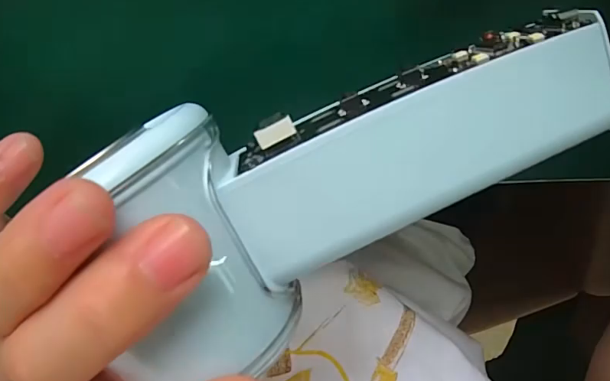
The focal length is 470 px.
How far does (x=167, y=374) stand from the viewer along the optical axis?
0.090 metres

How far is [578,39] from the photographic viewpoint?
9.3 centimetres

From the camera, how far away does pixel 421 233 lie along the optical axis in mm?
333

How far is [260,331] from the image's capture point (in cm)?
10.0

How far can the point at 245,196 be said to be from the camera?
0.097 meters
